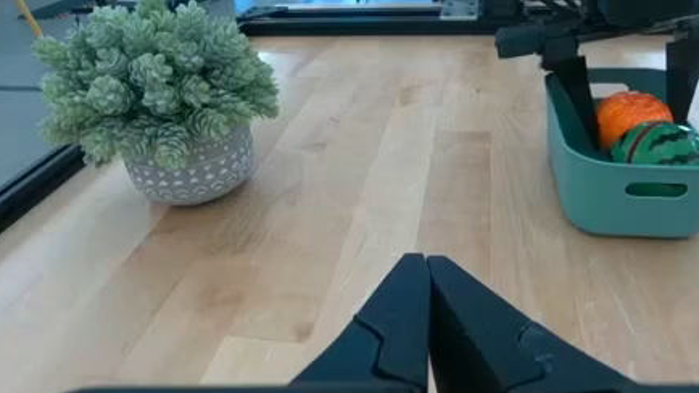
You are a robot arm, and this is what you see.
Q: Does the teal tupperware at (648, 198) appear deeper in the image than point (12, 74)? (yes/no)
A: No.
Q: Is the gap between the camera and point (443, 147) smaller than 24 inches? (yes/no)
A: Yes.
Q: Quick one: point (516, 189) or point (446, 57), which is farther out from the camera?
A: Point (446, 57).
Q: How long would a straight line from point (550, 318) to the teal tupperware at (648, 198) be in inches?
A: 3.9 inches.
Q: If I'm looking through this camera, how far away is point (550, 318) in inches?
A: 11.0 inches.
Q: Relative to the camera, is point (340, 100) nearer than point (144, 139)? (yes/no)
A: No.
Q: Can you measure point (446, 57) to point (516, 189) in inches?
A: 11.7 inches.
